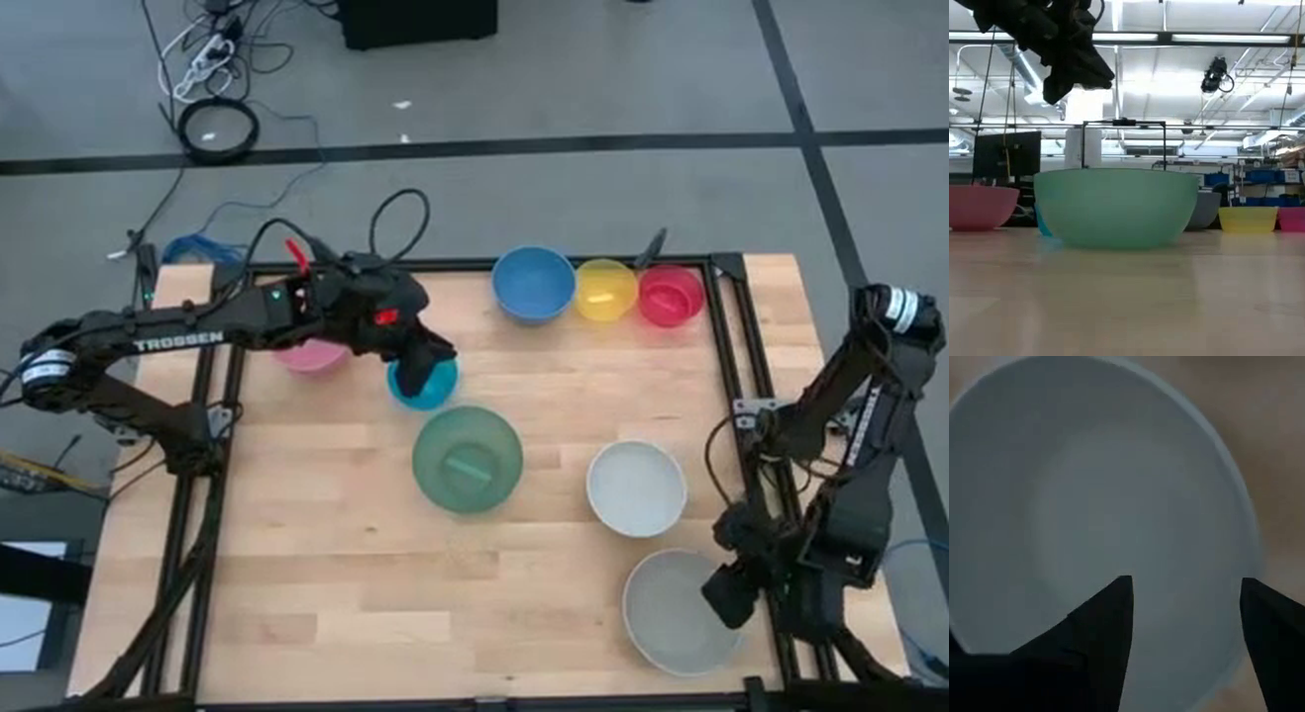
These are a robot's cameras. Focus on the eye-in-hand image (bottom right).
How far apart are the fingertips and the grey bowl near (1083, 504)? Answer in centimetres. 11.6 centimeters
